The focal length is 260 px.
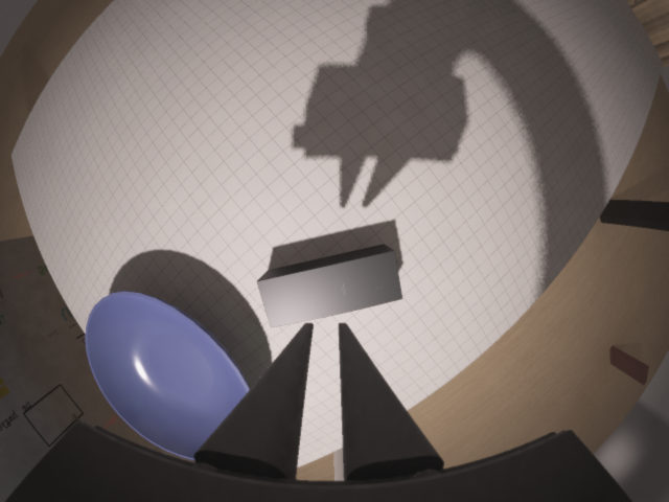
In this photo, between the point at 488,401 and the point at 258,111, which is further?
the point at 488,401

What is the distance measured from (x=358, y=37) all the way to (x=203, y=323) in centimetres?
28.0

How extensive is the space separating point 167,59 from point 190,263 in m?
0.20

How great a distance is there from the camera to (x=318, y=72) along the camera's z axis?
0.18 meters

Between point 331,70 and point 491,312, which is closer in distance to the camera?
point 331,70

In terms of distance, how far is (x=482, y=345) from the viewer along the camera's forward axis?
215 mm

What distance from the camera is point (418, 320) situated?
209 millimetres

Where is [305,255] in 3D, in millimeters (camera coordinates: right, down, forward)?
(-22, 4, 198)

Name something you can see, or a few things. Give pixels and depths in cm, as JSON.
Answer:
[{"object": "bowl", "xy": [161, 370], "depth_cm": 20.8}, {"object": "block", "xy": [330, 286], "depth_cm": 16.7}]

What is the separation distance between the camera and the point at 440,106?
182mm

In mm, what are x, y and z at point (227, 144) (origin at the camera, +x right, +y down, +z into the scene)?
(-84, -83, 184)

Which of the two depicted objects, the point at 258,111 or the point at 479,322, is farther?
the point at 479,322

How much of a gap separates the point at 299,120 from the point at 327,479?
1.86m

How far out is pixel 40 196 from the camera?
178 millimetres

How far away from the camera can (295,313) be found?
0.17 m

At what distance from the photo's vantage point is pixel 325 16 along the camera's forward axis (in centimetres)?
16.7

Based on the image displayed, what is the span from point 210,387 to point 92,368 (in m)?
0.13

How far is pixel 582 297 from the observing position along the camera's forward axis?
1.10 metres
